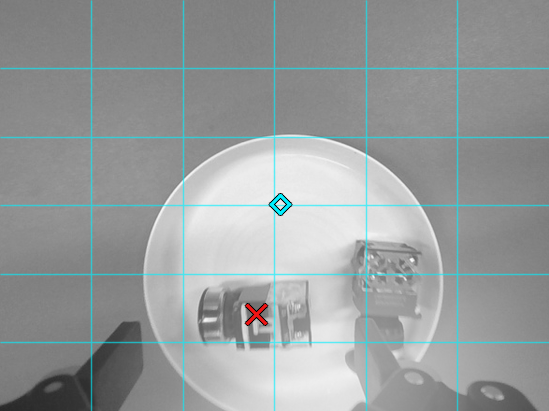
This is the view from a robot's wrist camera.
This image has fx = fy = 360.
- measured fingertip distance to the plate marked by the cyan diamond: 9.1 centimetres
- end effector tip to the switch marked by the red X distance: 4.4 centimetres
